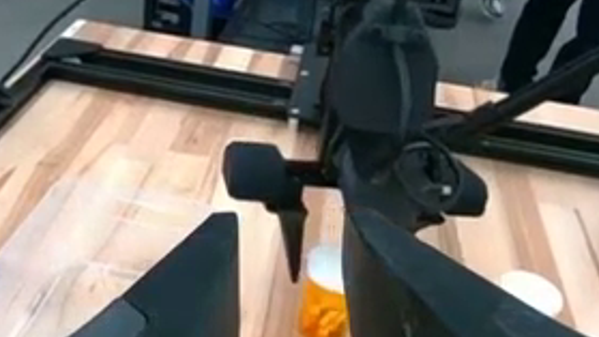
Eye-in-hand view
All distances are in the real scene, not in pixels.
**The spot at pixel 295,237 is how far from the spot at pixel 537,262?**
About 0.286 m apart.

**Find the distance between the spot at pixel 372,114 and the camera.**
Close to 0.397 m.

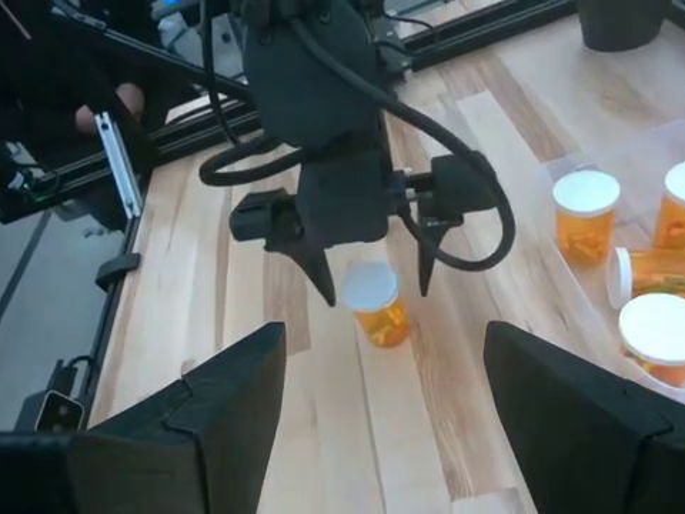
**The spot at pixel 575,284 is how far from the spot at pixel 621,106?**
About 0.240 m apart.

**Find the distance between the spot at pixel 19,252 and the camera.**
Close to 2.194 m.

